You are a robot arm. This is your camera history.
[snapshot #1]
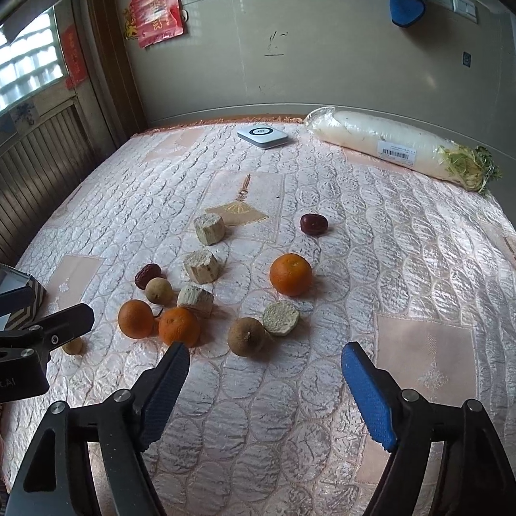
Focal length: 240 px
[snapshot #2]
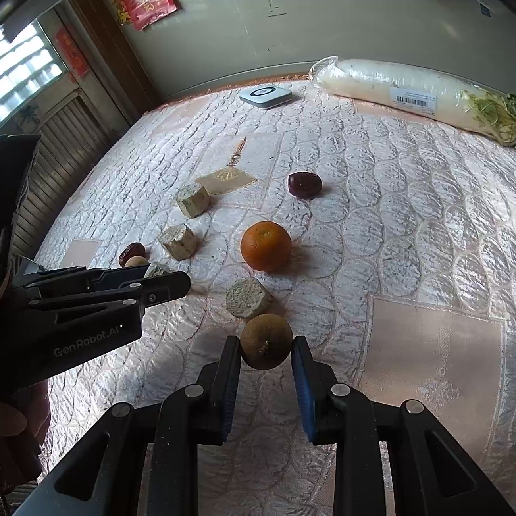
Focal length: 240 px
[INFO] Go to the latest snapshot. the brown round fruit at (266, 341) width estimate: 1.0 inches
